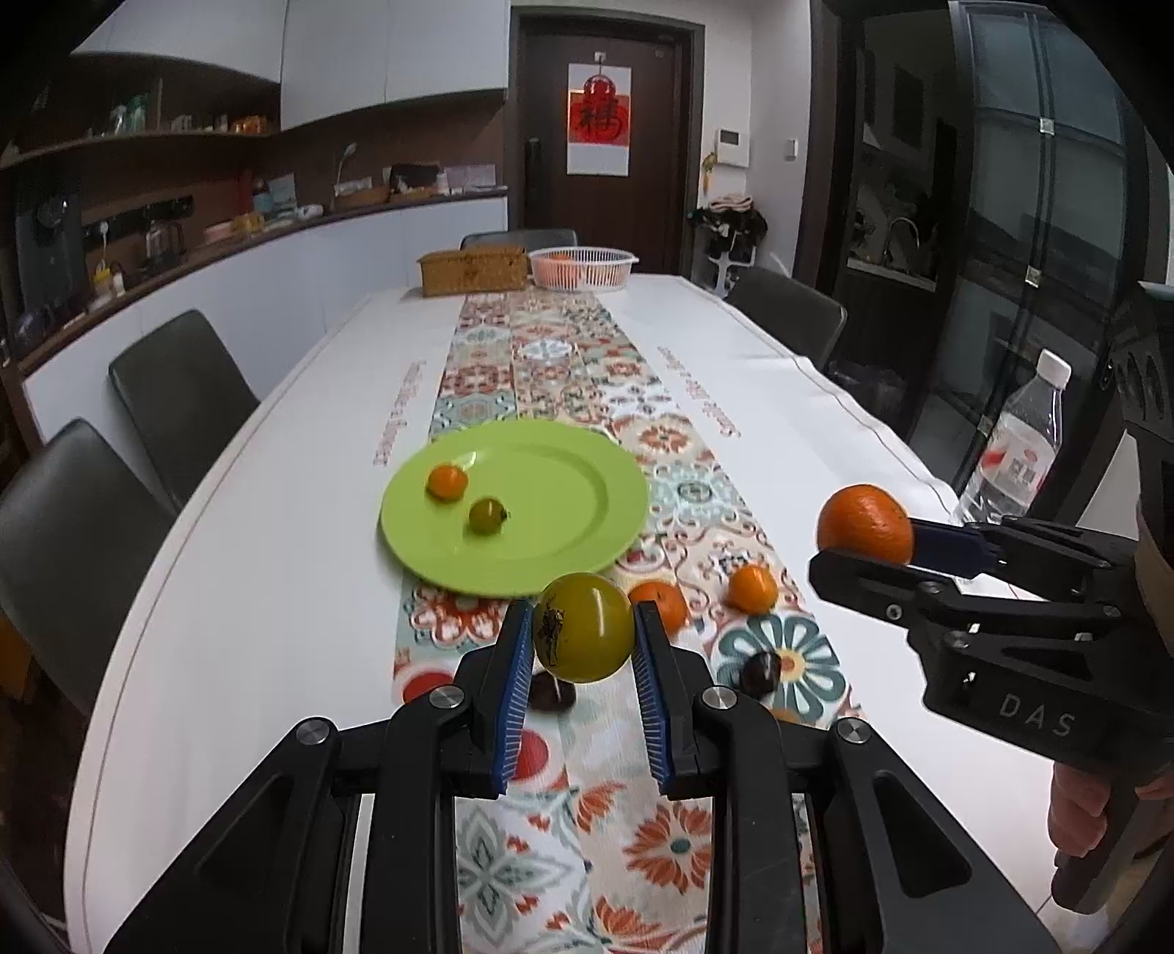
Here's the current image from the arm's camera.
camera to the wicker box distance pls
about 0.933 metres
Does the yellow-green fruit located at [585, 630] measure less than 0.047 metres from side to side?
yes
Please report the distance between the lens and the green plate.
about 0.386 metres
